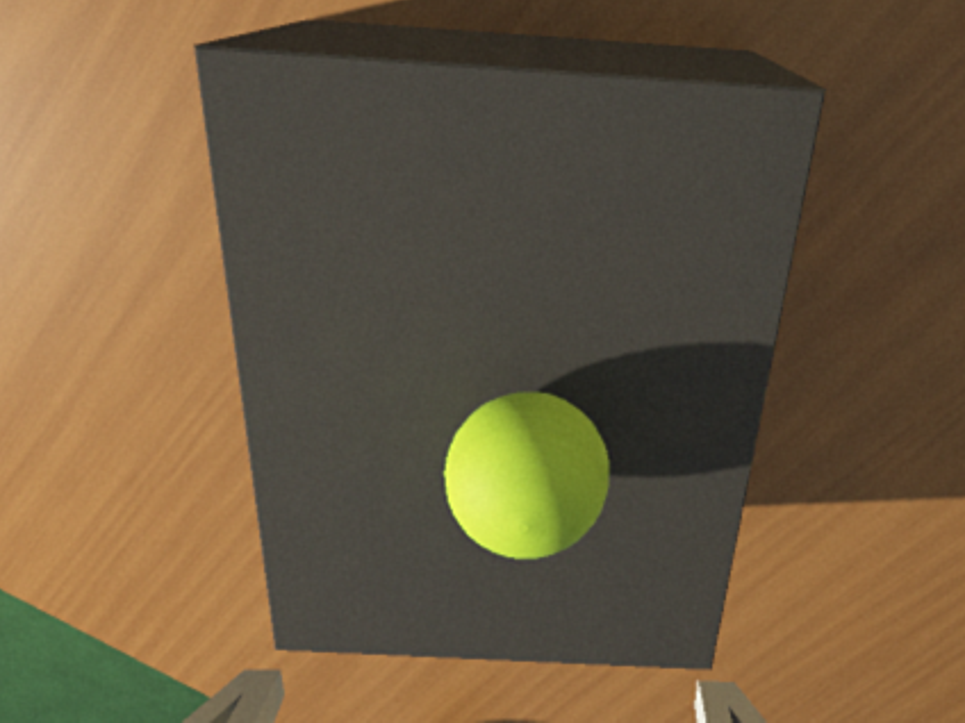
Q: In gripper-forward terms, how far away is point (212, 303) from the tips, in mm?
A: Close to 202 mm.
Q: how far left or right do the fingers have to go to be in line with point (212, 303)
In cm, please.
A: About 13.2 cm left.
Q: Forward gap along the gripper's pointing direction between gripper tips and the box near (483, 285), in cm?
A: Approx. 11.6 cm.
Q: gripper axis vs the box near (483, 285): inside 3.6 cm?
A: yep
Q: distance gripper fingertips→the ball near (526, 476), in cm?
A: About 8.2 cm straight-line.
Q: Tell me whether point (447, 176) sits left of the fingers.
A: yep
